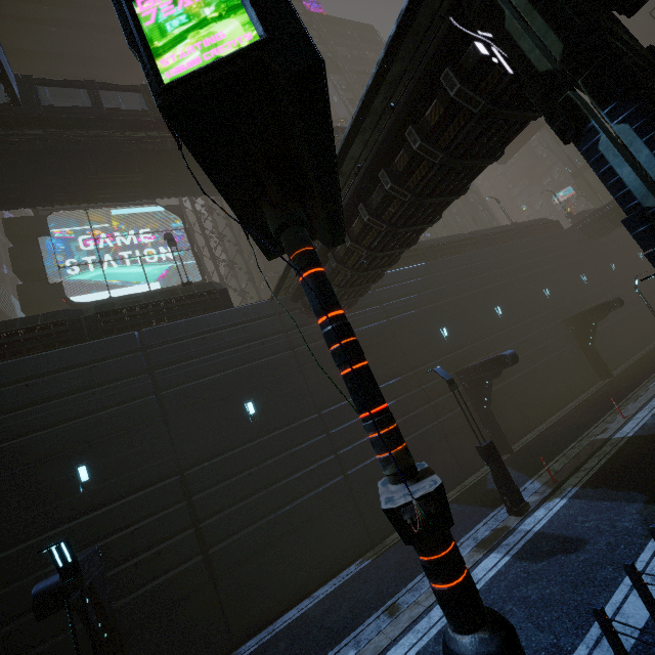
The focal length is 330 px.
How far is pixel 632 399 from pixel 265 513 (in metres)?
19.3

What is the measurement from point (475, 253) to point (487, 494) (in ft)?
53.6

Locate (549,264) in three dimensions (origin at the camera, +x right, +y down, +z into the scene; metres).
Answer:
(18.05, -5.13, 26.67)

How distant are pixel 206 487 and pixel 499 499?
11.4m

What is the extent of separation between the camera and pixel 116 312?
1408 centimetres

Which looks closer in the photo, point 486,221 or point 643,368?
point 643,368

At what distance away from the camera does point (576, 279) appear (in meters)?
27.7

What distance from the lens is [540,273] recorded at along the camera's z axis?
84.4 ft

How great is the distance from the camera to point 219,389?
13758mm

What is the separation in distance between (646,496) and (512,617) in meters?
5.61

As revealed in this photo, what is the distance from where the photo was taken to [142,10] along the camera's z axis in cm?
234

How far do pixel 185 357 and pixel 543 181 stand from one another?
79.9 metres

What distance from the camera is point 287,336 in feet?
52.9

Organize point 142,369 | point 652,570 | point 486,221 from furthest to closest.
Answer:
point 486,221, point 142,369, point 652,570

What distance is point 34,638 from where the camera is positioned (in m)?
9.36

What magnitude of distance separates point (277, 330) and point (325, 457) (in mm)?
6224

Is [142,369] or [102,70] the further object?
[102,70]

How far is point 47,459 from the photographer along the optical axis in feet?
36.4

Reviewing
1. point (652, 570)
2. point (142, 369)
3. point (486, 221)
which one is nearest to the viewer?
point (652, 570)

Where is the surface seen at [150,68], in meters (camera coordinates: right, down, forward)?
(-1.18, -1.73, 2.18)

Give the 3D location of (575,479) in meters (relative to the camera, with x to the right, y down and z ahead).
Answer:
(9.08, 5.56, 11.98)

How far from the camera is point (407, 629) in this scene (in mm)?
8469

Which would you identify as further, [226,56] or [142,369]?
[142,369]
